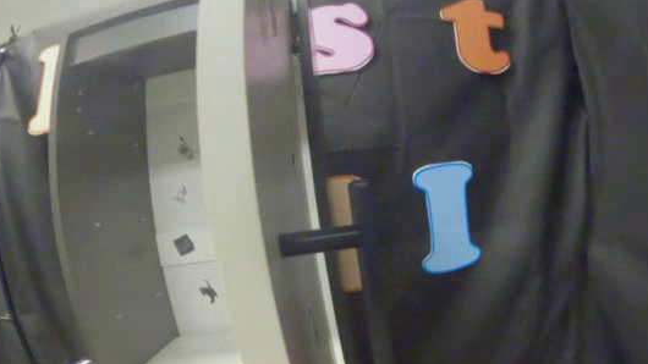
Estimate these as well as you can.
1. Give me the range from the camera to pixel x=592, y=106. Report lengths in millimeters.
About 1000 millimeters.
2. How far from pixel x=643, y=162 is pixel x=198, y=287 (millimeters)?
About 1125 millimeters.
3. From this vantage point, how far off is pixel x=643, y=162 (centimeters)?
About 80.6 centimeters.
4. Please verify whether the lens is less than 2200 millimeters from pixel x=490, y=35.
Yep.
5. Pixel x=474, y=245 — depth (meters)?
About 0.983 meters.
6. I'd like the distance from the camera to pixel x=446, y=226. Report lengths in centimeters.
About 97.8 centimeters.
